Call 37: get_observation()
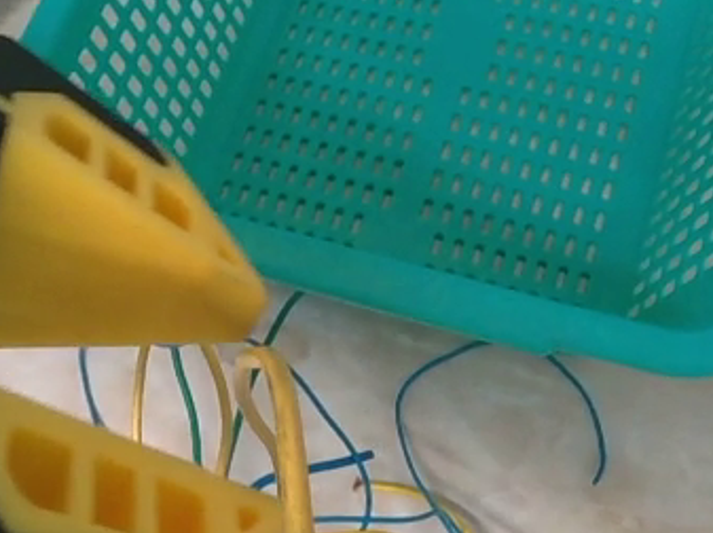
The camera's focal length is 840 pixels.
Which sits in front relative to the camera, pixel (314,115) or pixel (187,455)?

pixel (187,455)

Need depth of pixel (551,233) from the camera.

approx. 36.3 cm

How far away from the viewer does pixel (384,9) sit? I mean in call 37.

approx. 41.6 cm

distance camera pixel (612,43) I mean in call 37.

approx. 40.0 cm

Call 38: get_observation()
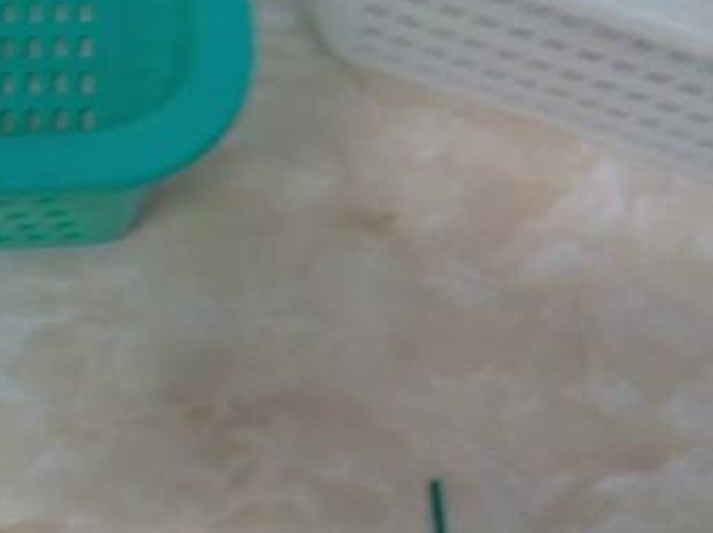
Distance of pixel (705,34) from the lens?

approx. 20.2 cm

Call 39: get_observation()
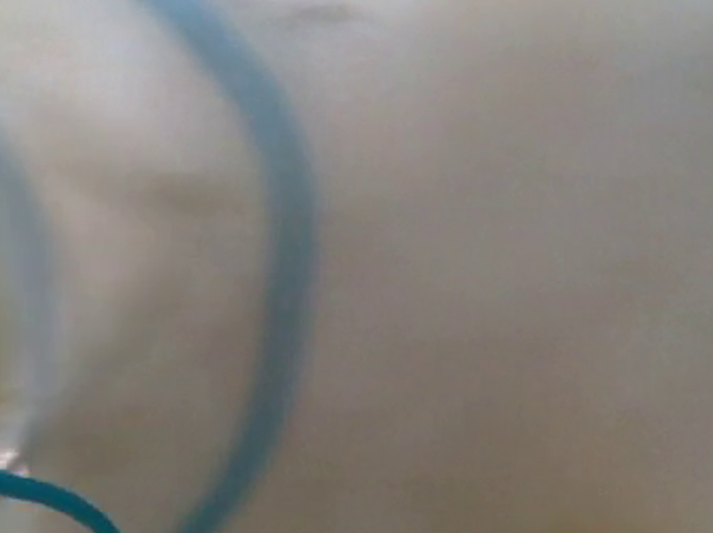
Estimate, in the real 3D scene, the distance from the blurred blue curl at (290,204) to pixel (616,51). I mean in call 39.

approx. 3.3 cm

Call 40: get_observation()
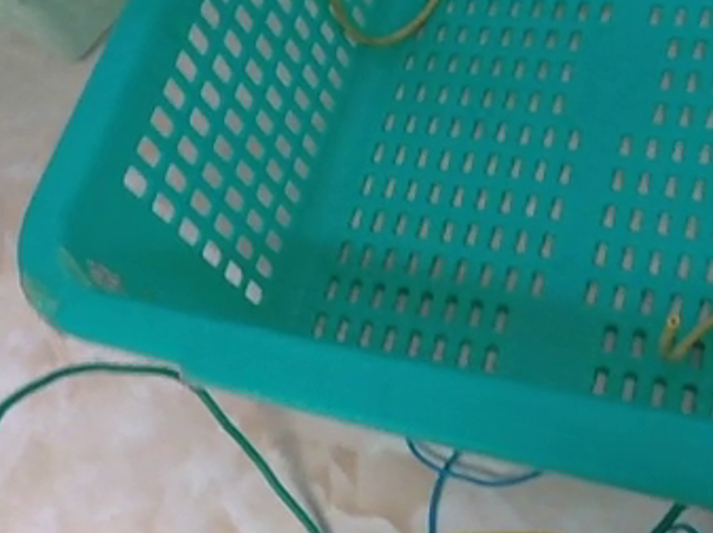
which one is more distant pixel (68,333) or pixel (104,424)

pixel (104,424)

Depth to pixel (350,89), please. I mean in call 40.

approx. 33.9 cm

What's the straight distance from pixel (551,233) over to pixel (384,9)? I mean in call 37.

approx. 14.0 cm

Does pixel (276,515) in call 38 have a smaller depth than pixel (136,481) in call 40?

yes

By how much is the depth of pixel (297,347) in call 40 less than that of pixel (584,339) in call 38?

9.9 cm

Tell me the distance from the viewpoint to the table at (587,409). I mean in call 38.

approx. 27.3 cm

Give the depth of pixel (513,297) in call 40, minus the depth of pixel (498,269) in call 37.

-6.8 cm

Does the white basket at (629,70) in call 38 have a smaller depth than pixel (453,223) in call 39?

no

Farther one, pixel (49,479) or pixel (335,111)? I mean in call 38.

pixel (335,111)

